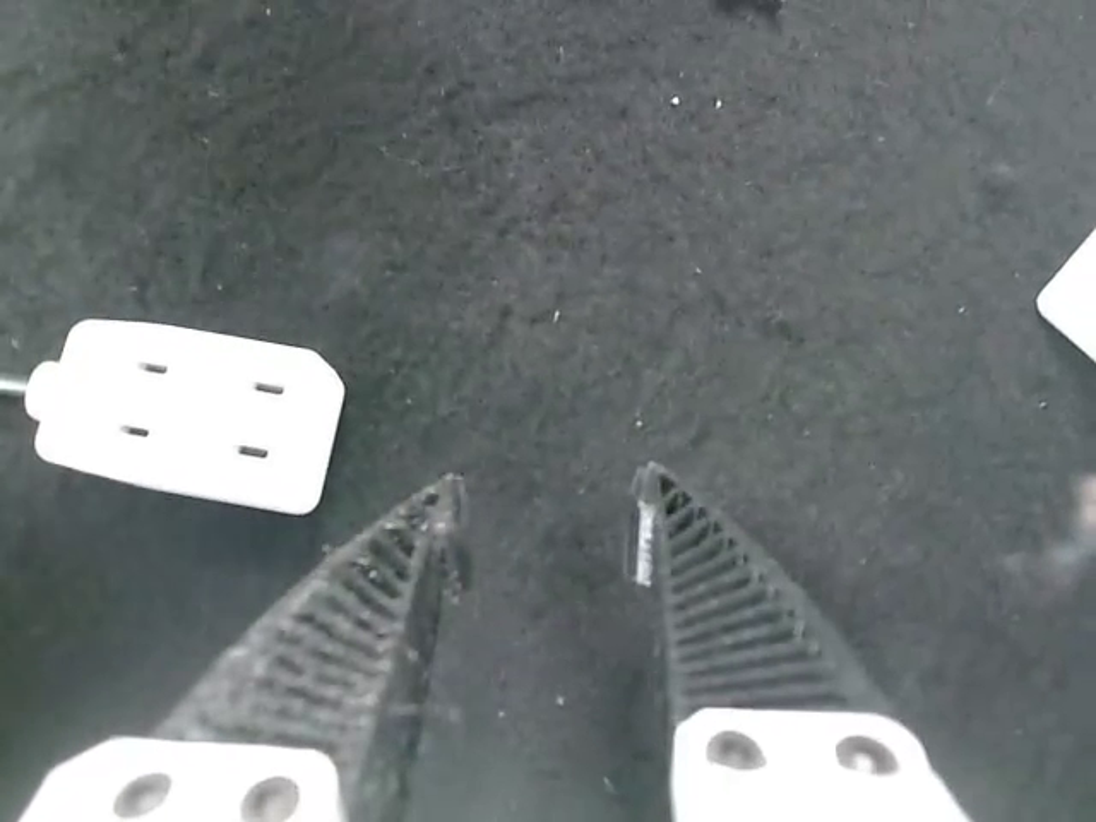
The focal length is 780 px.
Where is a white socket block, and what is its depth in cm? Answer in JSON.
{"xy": [185, 416], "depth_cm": 14.3}
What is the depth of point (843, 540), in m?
0.163
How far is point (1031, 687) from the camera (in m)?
0.160
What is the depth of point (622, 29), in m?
0.185
